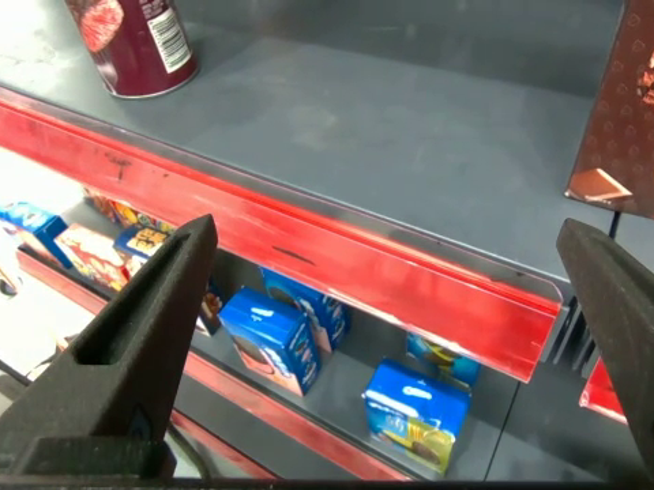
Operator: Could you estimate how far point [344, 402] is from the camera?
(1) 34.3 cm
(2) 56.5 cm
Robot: 2
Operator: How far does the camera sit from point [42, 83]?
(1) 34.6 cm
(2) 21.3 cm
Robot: 1
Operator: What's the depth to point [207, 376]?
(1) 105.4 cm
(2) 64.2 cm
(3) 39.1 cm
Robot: 2
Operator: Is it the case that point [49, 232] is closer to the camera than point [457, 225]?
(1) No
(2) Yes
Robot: 1
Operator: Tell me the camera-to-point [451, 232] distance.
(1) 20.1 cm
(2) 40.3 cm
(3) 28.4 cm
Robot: 1
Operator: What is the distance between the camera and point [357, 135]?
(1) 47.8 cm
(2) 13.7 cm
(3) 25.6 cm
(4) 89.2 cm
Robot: 3
